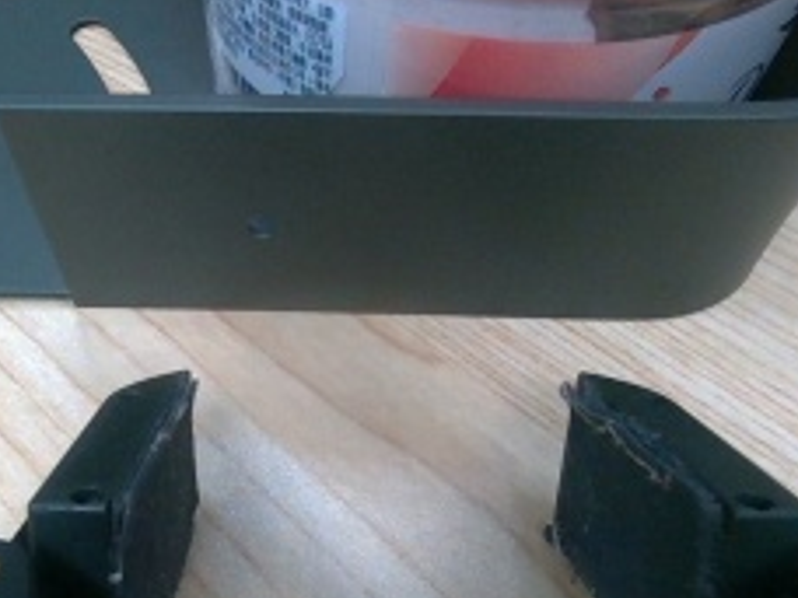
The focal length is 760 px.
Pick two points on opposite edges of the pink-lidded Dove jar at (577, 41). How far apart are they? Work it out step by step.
True size ≈ 7.8 cm
Opposite edges: (211, 41), (782, 41)
Size in the image = 782 - 211 = 571 px
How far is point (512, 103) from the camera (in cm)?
9.2
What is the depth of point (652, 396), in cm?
8.6
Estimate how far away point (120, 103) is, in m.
0.093
